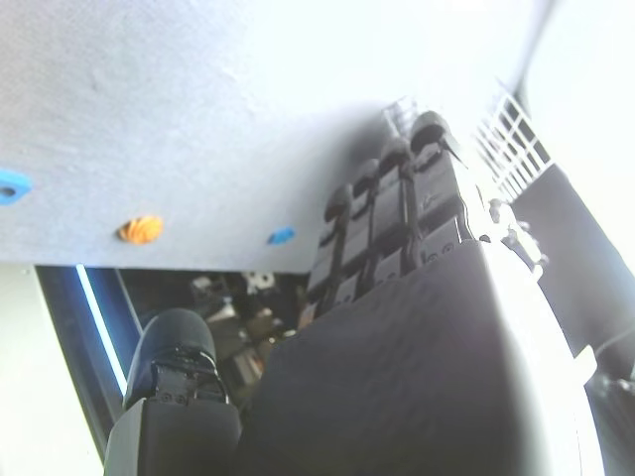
Between point (606, 211) and point (194, 154), the more distant from the lens is point (606, 211).
Between point (172, 129) and point (190, 70), the more distant from the lens is point (172, 129).
Between point (213, 178) and point (508, 42), the more distant from the lens is point (508, 42).
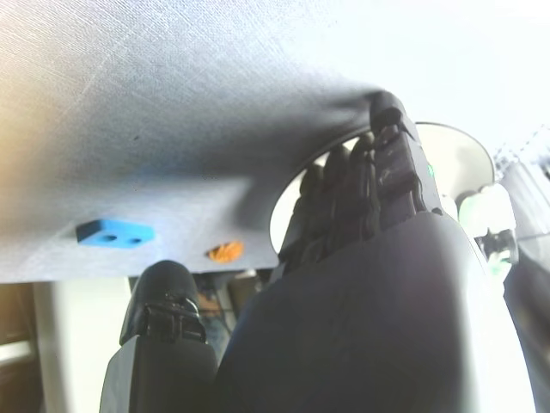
Between point (436, 94) and point (13, 127), the more distant from the lens is point (436, 94).
Between point (342, 32) and point (432, 114), the more distant from the lens is point (432, 114).
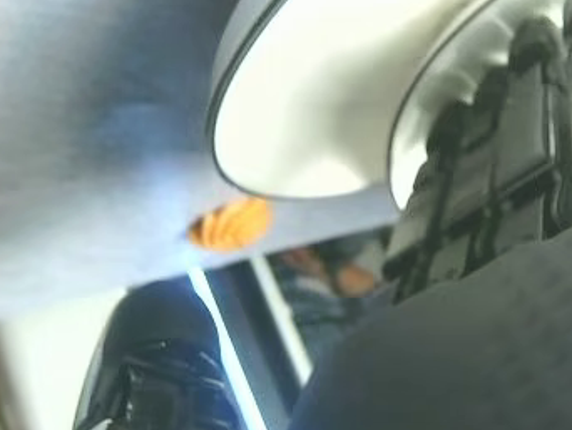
Between point (77, 191) and point (119, 213), the more distant from the lens is point (119, 213).
Between point (89, 156) and point (148, 221), the more distant from the lens is point (148, 221).
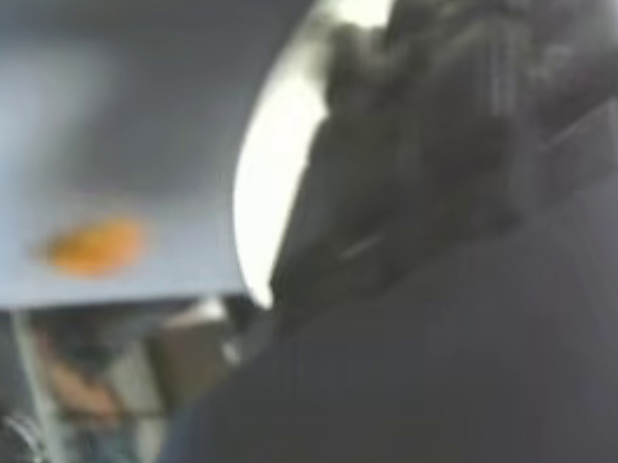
Between point (8, 158) and point (106, 193), the more distant from the lens is point (106, 193).
Between point (29, 215) and point (55, 153), the more distant from the lens is point (29, 215).
